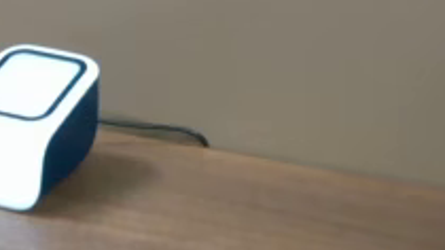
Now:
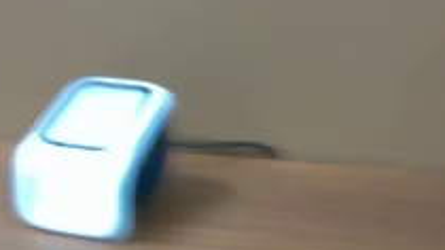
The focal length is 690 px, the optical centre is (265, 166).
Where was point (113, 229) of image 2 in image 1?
[32, 203]
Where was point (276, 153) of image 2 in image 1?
[207, 141]
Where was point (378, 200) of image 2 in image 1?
[303, 197]
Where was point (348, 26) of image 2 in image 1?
[291, 22]
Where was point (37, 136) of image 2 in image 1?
out of view
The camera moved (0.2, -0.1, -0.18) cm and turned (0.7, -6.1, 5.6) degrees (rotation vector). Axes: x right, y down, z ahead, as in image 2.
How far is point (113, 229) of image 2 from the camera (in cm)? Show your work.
Same point in image 1: (32, 203)
Lens distortion: small
Corrected for the turn = (32, 203) rotated by (-0.7, 6.1, -5.6) degrees = (116, 229)
Disparity in x = 116 - 113 = 3 px, too small to triangulate
Estimated depth: about 51.0 cm
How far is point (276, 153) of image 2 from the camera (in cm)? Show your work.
Same point in image 1: (207, 141)
Lens distortion: small
Corrected for the turn = (207, 141) rotated by (-0.7, 6.1, -5.6) degrees = (279, 152)
Disparity in x = 279 - 276 = 3 px, too small to triangulate
Estimated depth: about 64.8 cm
